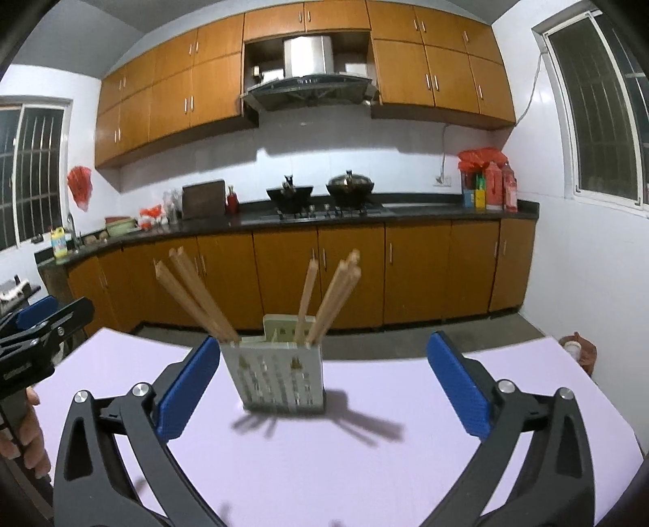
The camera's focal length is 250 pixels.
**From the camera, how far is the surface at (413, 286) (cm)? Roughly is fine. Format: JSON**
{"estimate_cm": 148}

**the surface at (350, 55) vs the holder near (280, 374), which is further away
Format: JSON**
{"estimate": "surface at (350, 55)"}

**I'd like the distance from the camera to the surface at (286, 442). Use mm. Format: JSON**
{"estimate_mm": 281}

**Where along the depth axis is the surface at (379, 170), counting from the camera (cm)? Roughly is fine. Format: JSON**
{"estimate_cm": 181}

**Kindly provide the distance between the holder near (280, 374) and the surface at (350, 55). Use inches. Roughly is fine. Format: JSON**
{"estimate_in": 88}

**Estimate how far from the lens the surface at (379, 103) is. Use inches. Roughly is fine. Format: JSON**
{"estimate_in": 54}

